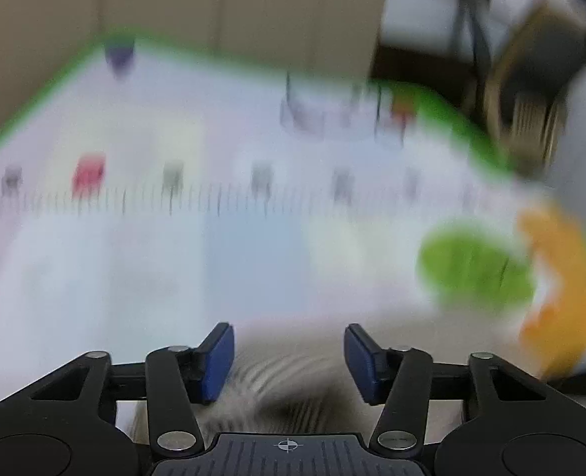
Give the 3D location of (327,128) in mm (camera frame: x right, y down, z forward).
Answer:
(50, -157, 522)

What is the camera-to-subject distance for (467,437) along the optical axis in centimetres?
5.7

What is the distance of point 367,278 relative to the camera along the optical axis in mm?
329

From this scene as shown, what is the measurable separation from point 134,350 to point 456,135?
58.8 cm

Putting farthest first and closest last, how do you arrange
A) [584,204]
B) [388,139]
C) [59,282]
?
[584,204]
[388,139]
[59,282]

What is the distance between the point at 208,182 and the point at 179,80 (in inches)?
8.43

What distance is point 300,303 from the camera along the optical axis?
299 mm

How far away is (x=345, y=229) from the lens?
1.226 ft

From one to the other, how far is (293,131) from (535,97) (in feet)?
2.90

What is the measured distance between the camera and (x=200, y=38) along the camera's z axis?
505 mm

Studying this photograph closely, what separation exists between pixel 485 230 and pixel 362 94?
34.1cm

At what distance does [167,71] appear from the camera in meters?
0.49

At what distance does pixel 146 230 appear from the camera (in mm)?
331

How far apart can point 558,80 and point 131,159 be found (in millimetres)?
1210

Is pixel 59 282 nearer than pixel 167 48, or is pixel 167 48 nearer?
pixel 59 282

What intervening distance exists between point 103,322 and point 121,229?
0.340ft

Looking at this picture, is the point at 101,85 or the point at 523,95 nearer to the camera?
the point at 101,85

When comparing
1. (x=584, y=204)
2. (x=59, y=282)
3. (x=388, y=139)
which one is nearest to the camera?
(x=59, y=282)

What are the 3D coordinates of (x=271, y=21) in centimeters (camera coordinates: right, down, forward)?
(-3.4, -35.7, 54.0)

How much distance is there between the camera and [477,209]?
1.443ft

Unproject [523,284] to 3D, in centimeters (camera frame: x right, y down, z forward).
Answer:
(25.0, 5.0, 34.7)

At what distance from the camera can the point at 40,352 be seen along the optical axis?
0.22 m

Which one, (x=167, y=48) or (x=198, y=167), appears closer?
(x=198, y=167)
